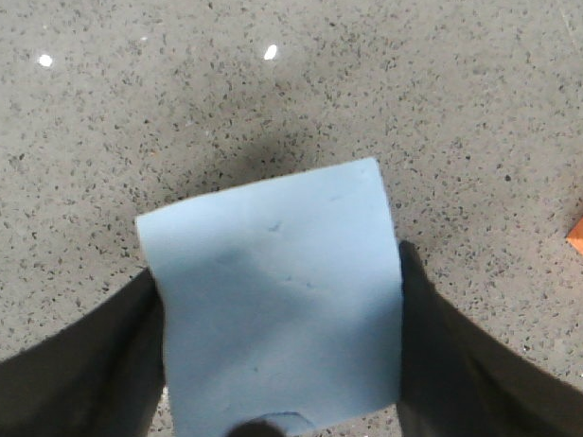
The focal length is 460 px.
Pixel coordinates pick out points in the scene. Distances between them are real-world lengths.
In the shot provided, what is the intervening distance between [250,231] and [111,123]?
148mm

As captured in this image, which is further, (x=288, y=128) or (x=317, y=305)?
(x=288, y=128)

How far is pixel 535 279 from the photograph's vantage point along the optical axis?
0.239 m

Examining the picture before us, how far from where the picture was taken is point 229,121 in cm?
22.7

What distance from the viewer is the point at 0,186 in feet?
0.711

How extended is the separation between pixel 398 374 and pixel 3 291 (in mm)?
189

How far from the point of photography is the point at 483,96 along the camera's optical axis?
23.8 cm

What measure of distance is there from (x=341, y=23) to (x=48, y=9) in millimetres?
142

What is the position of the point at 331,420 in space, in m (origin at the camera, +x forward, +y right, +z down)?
(0.110, 0.009, 0.047)

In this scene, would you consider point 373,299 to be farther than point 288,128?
No

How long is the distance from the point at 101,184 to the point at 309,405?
0.516 feet

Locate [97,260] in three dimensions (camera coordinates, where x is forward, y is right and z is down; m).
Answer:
(0.220, -0.091, 0.020)

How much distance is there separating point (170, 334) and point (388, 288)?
5.0cm

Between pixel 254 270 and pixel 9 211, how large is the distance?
6.54 inches

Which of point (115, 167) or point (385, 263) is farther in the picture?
point (115, 167)

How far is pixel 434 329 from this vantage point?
0.300 ft

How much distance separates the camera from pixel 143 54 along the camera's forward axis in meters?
0.224

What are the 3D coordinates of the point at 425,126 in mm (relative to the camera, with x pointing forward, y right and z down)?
(235, 68, -47)

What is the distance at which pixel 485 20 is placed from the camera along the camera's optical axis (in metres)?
0.240

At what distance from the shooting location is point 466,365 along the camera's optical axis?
0.261 ft

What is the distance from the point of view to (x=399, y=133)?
234mm
